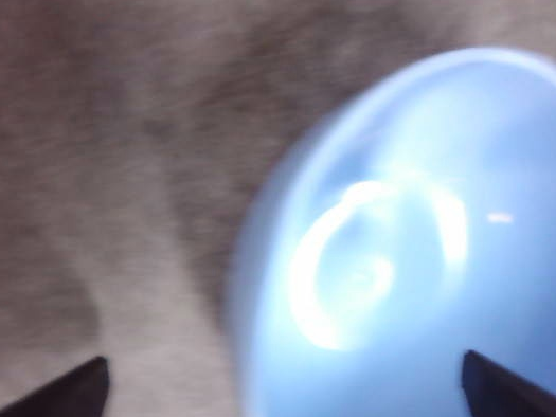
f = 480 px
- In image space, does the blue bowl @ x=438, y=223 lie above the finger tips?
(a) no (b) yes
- b
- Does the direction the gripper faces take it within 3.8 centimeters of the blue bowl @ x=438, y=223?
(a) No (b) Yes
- a
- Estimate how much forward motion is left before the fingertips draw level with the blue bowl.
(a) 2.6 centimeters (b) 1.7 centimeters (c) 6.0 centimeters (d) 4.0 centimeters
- c
